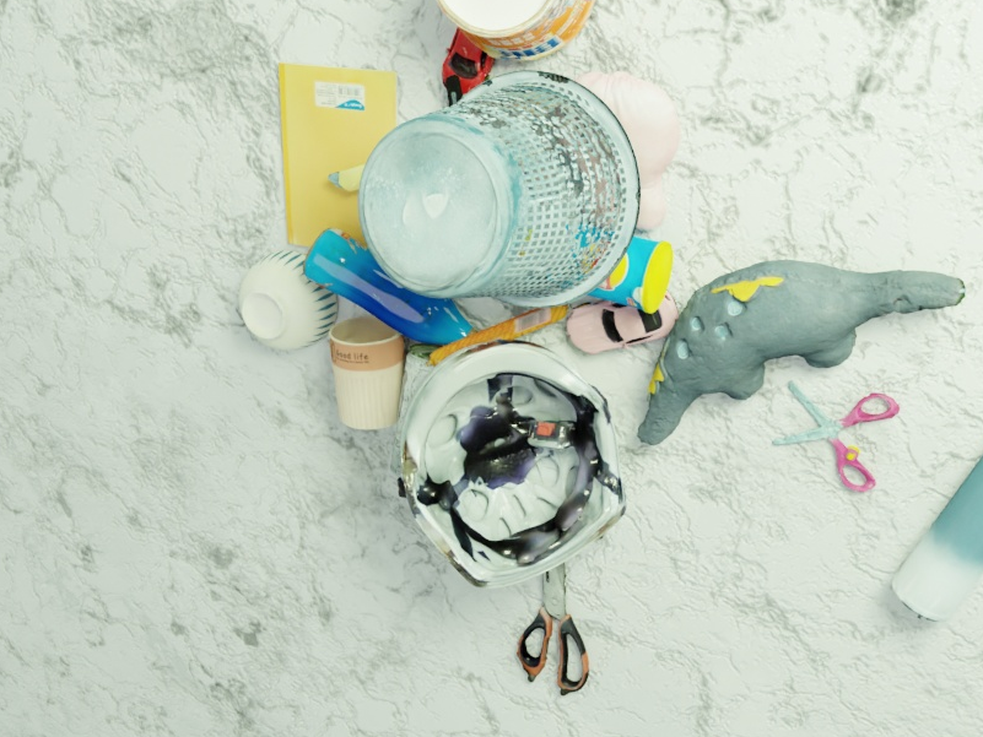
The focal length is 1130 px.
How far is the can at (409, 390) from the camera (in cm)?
124.2
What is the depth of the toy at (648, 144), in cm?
107.9
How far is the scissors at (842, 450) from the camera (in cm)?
110.7
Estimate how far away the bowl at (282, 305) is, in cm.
129.2
